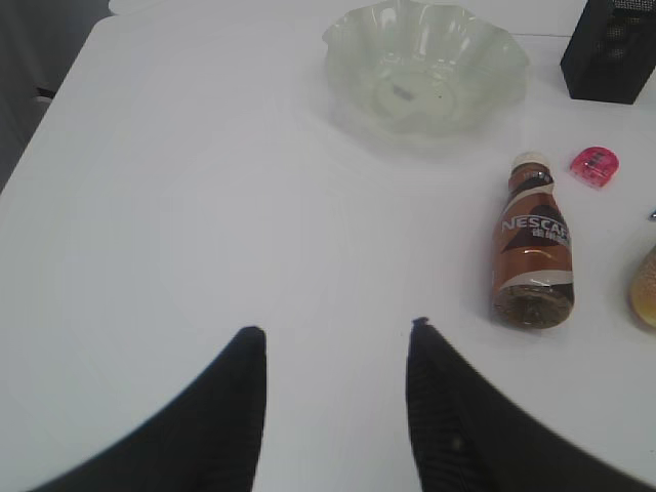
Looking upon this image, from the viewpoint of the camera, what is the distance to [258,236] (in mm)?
436

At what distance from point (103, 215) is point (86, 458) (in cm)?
20.2

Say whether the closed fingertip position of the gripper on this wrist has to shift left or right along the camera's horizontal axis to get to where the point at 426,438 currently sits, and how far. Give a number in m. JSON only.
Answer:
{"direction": "right", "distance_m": 0.018}

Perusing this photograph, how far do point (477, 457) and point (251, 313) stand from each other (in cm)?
33.0

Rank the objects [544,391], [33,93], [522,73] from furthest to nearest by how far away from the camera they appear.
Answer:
[33,93] → [522,73] → [544,391]

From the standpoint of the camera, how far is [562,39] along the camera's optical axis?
0.652 metres

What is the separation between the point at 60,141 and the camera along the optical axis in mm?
495

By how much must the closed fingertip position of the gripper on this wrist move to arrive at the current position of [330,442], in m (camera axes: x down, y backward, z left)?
(0.109, -0.215, 0.000)

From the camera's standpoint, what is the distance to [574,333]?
15.50 inches

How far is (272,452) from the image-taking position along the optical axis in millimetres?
330

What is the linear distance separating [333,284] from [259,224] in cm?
8.8

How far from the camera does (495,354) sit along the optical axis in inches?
14.96

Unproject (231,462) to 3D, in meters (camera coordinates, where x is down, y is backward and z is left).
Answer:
(0.039, -0.085, 0.016)

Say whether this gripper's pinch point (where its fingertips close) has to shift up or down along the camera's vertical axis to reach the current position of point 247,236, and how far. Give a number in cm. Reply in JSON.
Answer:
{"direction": "up", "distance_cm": 2.6}

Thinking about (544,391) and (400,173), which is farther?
(400,173)

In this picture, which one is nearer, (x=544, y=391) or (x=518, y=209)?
(x=544, y=391)

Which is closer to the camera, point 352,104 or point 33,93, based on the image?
point 352,104

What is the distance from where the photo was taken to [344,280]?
41.3 cm

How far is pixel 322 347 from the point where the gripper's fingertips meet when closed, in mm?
261

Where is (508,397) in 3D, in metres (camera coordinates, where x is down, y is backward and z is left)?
(0.119, -0.360, -0.128)

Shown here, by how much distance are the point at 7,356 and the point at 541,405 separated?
380mm

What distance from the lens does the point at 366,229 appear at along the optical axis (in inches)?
17.59

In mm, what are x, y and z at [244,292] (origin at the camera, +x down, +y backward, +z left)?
(50, -401, 66)

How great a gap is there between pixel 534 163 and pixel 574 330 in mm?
148

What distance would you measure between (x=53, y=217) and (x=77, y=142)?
0.307ft

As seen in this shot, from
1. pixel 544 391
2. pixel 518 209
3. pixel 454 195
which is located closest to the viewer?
pixel 544 391

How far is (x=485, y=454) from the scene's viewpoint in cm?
7.0
